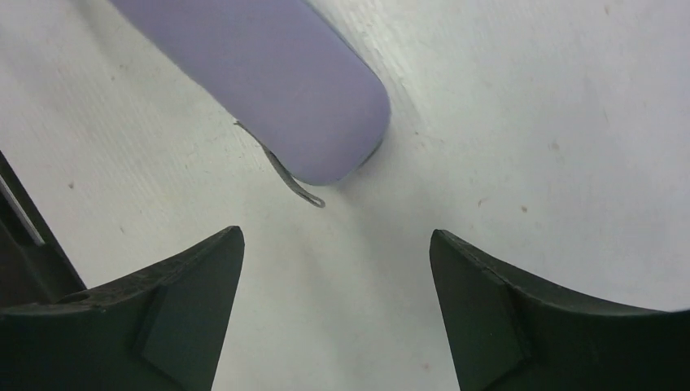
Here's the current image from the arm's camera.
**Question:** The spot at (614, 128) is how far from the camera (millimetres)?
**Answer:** roughly 229 millimetres

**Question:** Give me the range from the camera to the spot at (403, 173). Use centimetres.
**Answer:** roughly 25 centimetres

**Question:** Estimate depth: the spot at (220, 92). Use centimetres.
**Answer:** roughly 20 centimetres

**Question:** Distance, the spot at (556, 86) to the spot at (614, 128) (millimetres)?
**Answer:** roughly 48 millimetres

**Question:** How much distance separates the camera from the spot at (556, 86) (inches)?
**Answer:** roughly 9 inches

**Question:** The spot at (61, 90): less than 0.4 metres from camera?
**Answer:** yes

